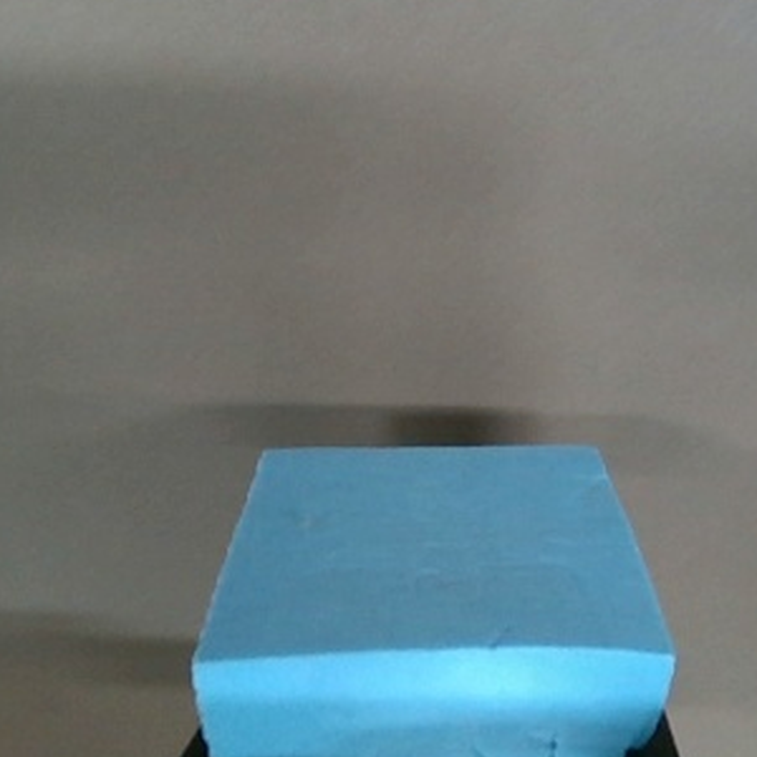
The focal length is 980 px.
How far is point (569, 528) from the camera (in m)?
0.153
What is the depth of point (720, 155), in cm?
19.2
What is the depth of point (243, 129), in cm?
18.9
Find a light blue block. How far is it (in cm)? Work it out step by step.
Position in the image: (432, 662)
Edge pixels: (200, 709), (659, 709)
Apparent size = 659 − 200 = 459 px
Real size ≈ 6.0 cm
Distance = focal length × real size / apparent size = 980 × 6.0 / 459 = 12.8 cm
